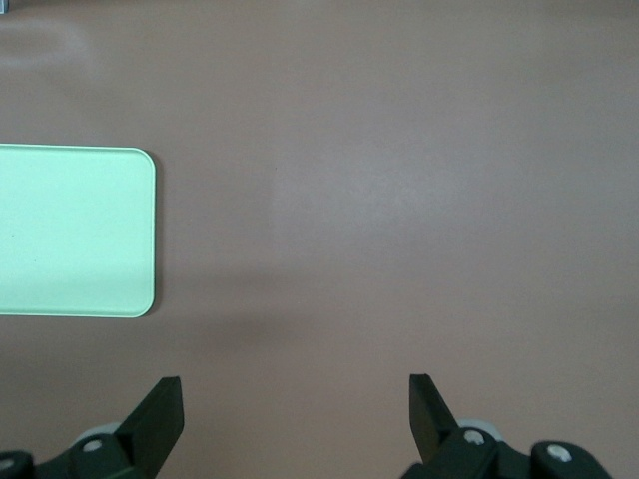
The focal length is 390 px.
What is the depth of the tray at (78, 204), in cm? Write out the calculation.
Physical span ≈ 26.7 cm
Edges: (77, 147), (77, 315)
Span in the image = 315 - 147 = 168 px
Depth = focal length * physical span / span in the image = 390 * 26.7 / 168 = 62.0 cm
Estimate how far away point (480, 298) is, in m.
0.622
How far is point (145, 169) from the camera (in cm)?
60.2
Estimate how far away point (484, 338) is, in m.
0.625
